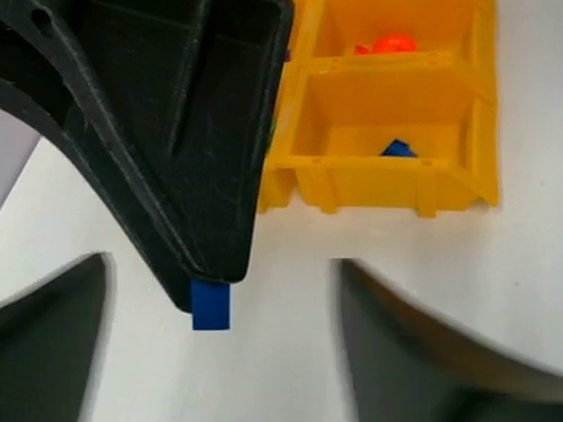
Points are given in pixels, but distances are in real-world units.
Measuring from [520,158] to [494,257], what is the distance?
0.106 meters

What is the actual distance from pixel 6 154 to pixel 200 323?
1.983ft

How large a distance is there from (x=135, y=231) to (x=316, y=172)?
33.9cm

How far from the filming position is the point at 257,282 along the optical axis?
1.681 feet

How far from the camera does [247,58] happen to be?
0.153m

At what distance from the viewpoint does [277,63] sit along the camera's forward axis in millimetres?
151

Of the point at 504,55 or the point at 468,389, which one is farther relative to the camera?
the point at 504,55

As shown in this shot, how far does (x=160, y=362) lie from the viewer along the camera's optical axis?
49.0 cm

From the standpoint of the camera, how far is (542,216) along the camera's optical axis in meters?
0.487

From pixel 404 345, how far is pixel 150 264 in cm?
8.5

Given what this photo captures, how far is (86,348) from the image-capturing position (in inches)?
5.02

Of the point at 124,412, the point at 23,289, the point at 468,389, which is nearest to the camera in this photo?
the point at 468,389

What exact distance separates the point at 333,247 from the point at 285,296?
6.3cm

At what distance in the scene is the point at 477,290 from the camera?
0.464 metres

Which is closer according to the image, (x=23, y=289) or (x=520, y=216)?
(x=520, y=216)

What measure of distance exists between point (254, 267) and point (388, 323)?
1.396 feet

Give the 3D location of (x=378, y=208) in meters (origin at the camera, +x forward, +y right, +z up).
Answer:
(0.527, 0.089, 0.002)

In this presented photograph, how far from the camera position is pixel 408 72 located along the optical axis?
514mm

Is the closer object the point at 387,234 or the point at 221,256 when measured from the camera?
the point at 221,256

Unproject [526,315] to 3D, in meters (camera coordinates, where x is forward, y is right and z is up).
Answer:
(0.445, 0.188, -0.080)

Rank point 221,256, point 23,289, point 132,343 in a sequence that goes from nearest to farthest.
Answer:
point 221,256 → point 132,343 → point 23,289

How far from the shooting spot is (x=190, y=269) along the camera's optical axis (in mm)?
131

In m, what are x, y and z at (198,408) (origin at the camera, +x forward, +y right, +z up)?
(0.460, -0.068, -0.162)
